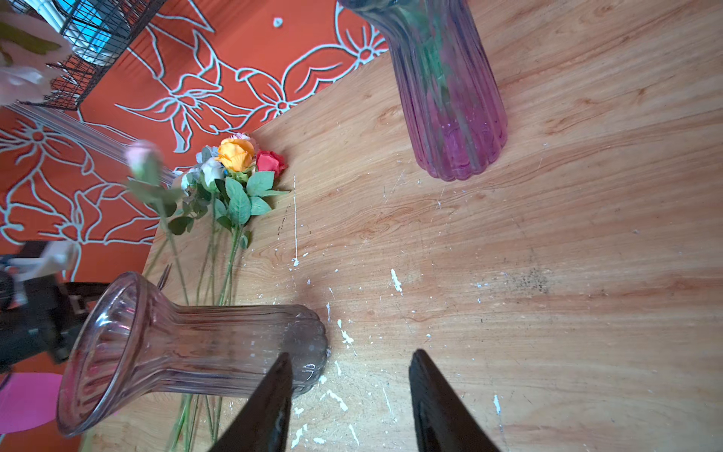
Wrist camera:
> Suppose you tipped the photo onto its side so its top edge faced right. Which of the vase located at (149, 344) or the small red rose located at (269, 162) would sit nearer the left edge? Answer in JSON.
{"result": "the vase"}
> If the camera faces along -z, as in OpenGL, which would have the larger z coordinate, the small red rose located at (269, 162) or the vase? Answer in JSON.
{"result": "the vase"}
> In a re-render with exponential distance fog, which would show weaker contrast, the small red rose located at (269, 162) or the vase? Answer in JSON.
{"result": "the small red rose"}
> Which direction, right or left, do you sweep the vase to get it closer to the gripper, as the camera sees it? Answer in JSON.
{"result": "right"}
